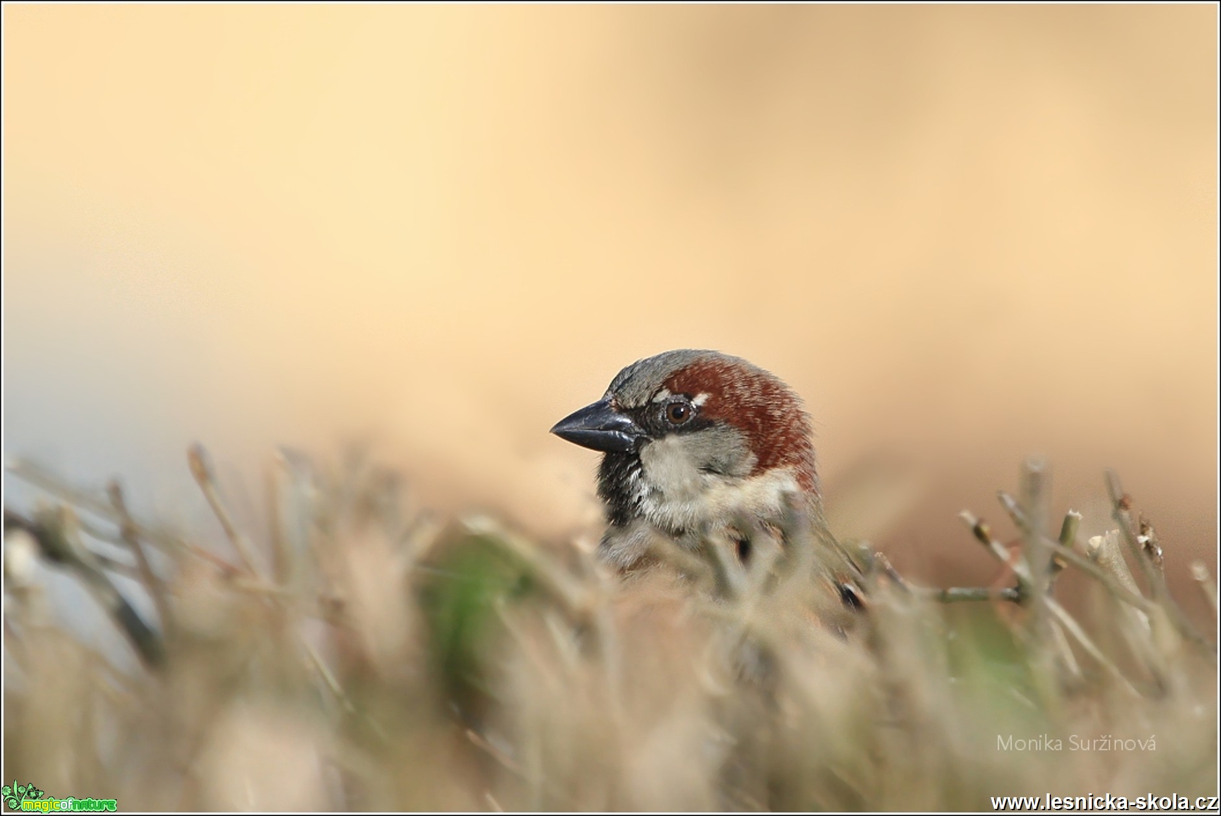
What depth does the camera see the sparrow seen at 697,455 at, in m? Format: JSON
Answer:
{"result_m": 0.248}
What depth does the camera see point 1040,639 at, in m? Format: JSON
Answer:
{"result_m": 0.151}
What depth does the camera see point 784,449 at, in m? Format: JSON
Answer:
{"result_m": 0.250}
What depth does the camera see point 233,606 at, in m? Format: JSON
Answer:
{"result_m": 0.154}
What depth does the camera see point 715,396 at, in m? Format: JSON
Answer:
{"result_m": 0.250}
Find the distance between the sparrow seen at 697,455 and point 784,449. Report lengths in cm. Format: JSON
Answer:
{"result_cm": 1.2}
